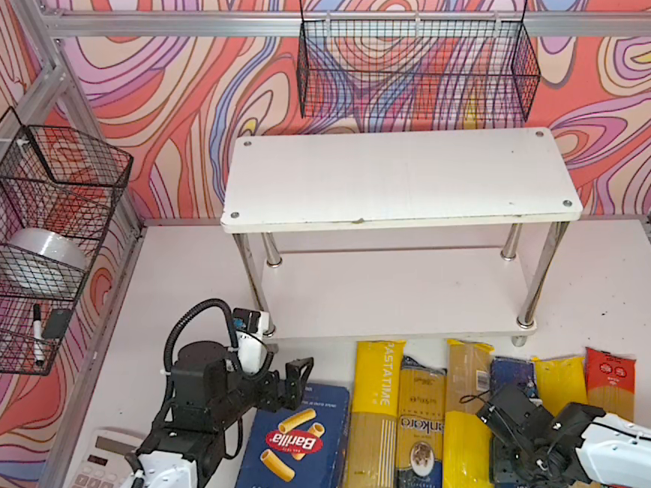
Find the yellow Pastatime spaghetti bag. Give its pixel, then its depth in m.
(373, 435), 0.892 m
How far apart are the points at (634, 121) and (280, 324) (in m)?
0.81
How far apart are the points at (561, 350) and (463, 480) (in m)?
0.33
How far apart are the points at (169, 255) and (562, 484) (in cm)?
95.0
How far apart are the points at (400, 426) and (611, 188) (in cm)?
74.4
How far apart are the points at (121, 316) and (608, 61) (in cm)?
104.4
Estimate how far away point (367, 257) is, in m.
1.08
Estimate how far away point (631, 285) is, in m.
1.14
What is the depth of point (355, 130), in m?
1.11
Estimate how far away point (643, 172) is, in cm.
120.4
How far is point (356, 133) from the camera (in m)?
1.11
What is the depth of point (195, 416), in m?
0.66
